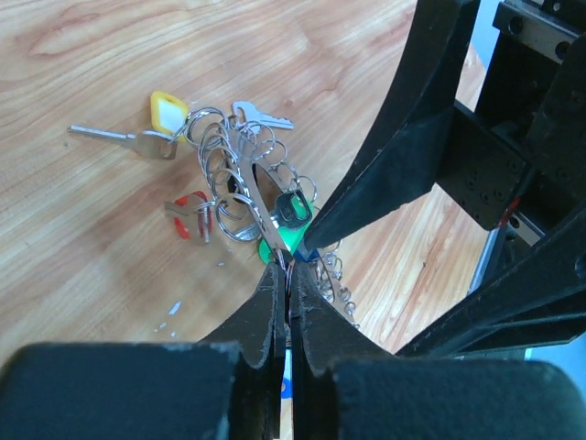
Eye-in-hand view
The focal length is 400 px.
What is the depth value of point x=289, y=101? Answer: 12.1 inches
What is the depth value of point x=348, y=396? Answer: 1.2 inches
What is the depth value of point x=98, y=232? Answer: 7.8 inches
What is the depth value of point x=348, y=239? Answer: 12.4 inches
